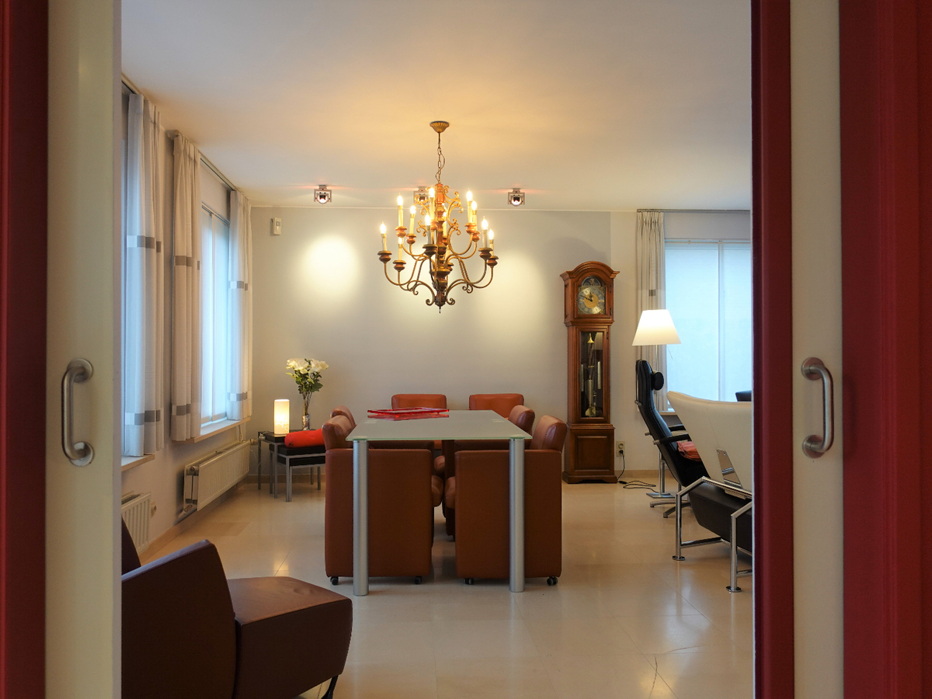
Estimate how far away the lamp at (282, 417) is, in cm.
587.2
